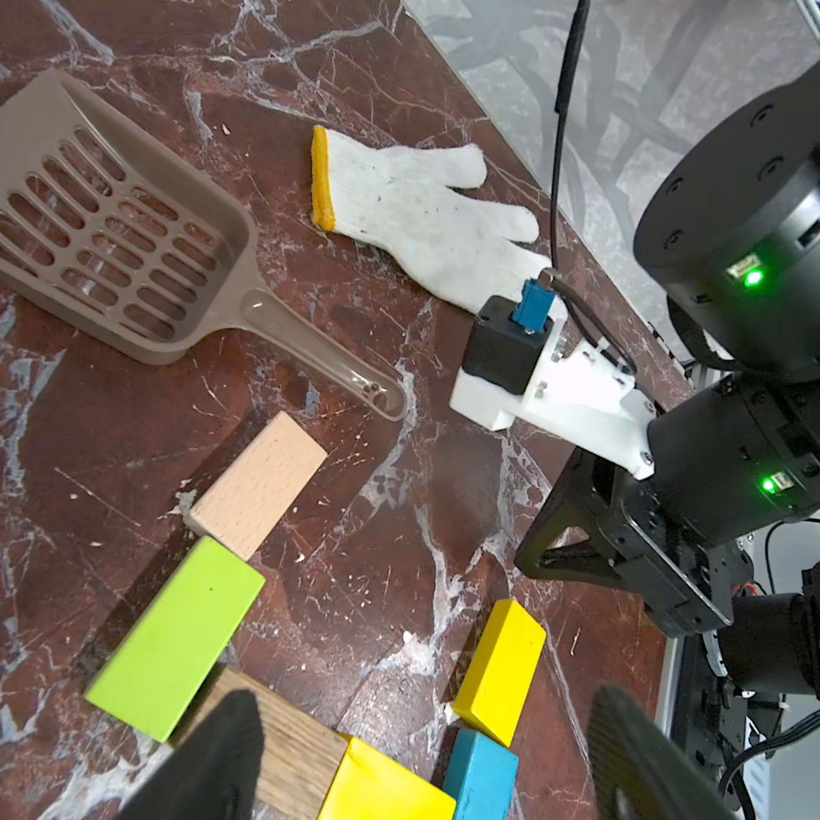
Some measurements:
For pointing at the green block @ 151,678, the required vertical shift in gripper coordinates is down.
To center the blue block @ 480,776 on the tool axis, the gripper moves 26mm to the right and 151mm down.
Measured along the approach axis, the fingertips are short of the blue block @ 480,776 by 76mm.
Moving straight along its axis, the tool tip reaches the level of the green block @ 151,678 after 54mm.
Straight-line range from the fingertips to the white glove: 296mm.
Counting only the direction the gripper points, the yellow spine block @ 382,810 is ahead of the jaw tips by 52mm.
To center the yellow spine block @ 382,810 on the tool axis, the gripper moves 18mm to the left and 130mm down.
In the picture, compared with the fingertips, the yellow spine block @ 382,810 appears lower.
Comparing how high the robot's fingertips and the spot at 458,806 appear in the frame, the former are higher.
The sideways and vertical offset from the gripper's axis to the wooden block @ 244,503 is 75mm to the left and 30mm down.
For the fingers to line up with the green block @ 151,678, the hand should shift 94mm to the left.
